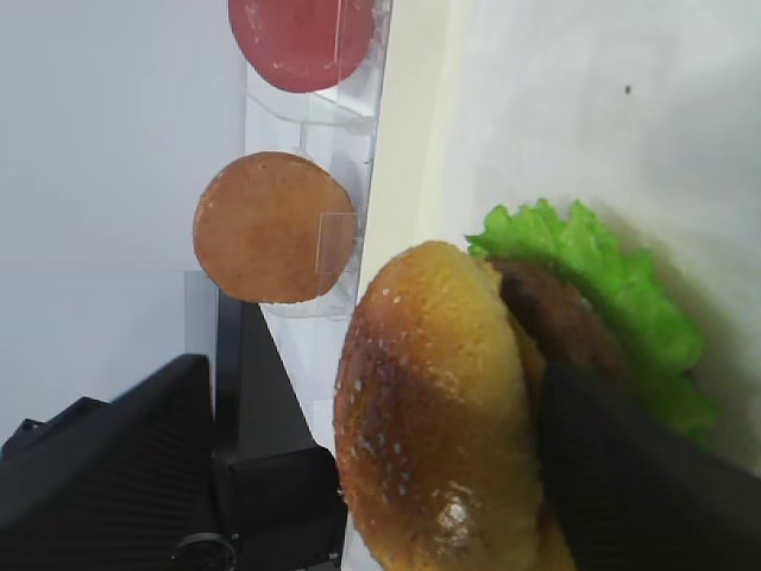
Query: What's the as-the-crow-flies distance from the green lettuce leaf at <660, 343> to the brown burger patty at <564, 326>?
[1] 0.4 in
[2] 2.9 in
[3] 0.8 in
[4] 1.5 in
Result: [3]
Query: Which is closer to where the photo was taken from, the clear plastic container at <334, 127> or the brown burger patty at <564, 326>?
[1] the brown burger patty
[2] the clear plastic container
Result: [1]
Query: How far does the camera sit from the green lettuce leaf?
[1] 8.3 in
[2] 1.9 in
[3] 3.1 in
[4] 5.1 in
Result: [4]
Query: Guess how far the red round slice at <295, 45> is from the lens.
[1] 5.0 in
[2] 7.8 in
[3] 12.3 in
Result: [3]
